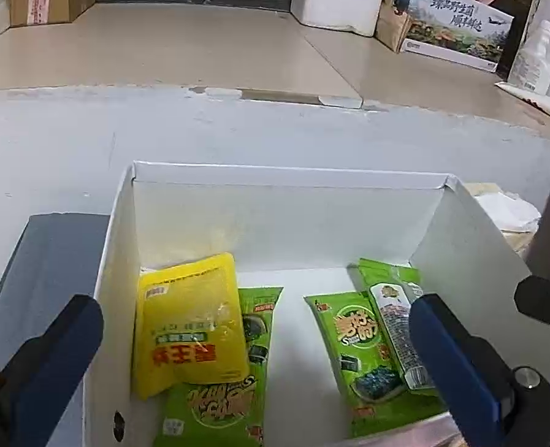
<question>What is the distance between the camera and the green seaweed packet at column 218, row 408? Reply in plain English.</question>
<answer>Looks like 9in.</answer>
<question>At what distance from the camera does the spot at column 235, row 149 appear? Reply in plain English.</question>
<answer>16in, roughly.</answer>
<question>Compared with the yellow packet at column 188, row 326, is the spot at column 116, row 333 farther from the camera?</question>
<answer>No.</answer>
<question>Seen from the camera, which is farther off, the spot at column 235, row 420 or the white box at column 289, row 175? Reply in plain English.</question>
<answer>The white box at column 289, row 175, I'd say.</answer>
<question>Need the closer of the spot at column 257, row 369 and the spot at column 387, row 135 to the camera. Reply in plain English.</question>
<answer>Closer: the spot at column 257, row 369</answer>
